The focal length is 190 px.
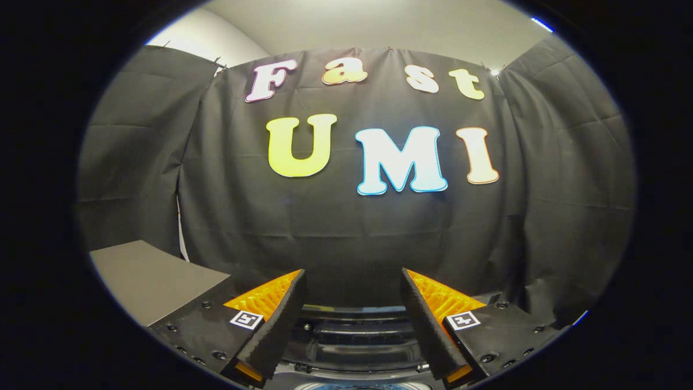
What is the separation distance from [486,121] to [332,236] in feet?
3.070

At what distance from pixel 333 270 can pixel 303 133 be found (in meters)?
0.672

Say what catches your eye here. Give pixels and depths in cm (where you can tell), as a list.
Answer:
- washing machine (354, 348)
- grey worktop (149, 277)
- black cloth wall (354, 230): 72.0 cm

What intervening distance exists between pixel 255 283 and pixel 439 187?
0.938m

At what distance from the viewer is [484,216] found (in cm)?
64.5

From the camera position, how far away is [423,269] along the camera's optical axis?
0.669m

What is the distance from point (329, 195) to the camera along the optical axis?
747mm

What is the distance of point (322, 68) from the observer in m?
0.788

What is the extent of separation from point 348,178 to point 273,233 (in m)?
0.408

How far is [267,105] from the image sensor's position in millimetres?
790

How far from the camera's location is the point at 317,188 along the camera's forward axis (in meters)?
0.758

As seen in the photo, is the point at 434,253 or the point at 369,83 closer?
the point at 434,253

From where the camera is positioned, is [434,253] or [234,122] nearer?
[434,253]

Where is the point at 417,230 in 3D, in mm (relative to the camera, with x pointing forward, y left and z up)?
(680, -268, -153)

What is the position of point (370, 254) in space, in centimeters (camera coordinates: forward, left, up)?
(70.4, -9.2, -26.2)

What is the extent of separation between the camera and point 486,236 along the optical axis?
0.638 m

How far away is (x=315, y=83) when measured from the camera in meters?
0.787
